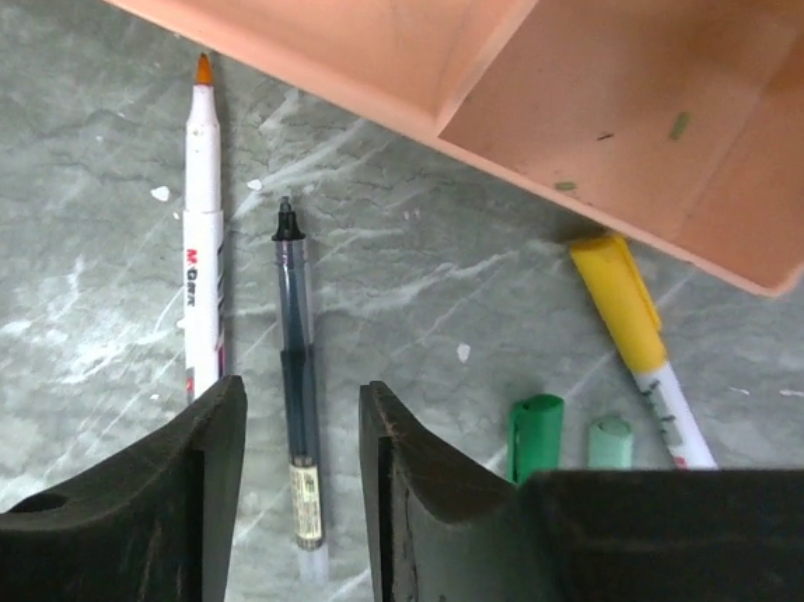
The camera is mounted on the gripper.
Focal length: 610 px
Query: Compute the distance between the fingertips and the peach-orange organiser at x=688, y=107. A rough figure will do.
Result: 12 cm
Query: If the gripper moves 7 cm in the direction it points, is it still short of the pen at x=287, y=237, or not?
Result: no
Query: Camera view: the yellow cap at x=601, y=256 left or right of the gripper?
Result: right
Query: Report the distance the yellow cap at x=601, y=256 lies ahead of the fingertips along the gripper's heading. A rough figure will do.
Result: 3 cm
